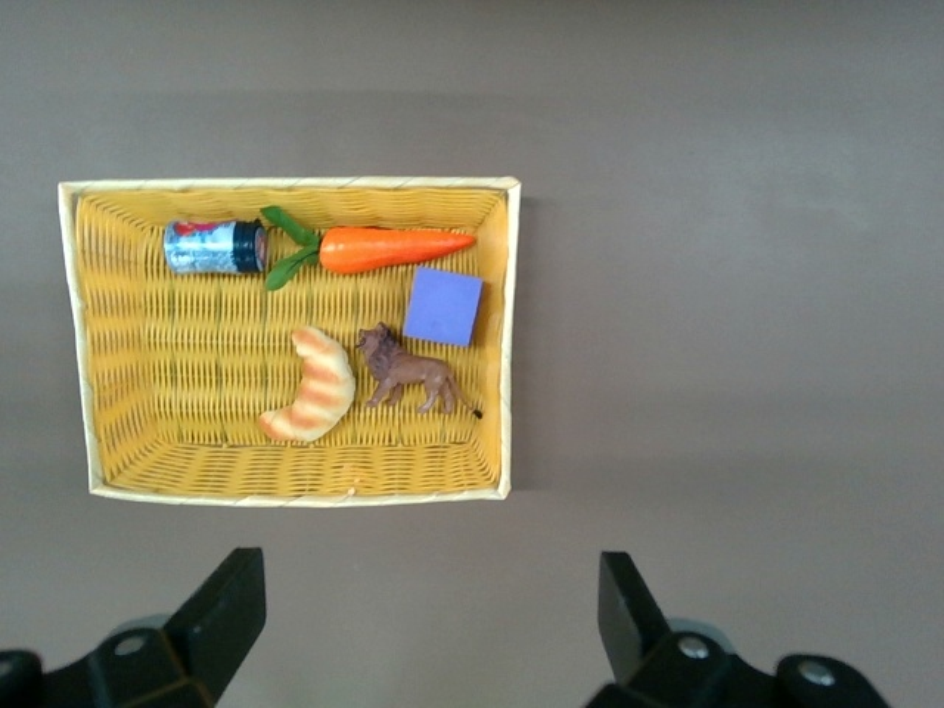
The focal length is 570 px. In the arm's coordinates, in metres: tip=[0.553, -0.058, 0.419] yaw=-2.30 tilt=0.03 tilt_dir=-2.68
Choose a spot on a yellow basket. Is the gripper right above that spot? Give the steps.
Yellow basket: pixel (503, 339)
Where the gripper would land: (448, 366)
Gap right in the picture ≈ 0.050 m
Gap up in the picture ≈ 0.028 m
Picture right, in the arm's axes = (cos(yaw), sin(yaw)) = (cos(-2.30), sin(-2.30)) = (-0.666, -0.746)
Picture up, in the arm's axes = (-sin(yaw), cos(yaw)) = (0.746, -0.666)
Move = gap right × picture right + gap up × picture up = 0.050 × (-0.666, -0.746) + 0.028 × (0.746, -0.666) = (-0.012, -0.056) m
New position = tip + move = (0.553, -0.058) + (-0.012, -0.056) = (0.541, -0.114) m
Distance to move = √((-0.012)² + (-0.056)²) = 0.057 m
Lined up (within 0.02 m)? 0.057 ≥ 0.02, so no
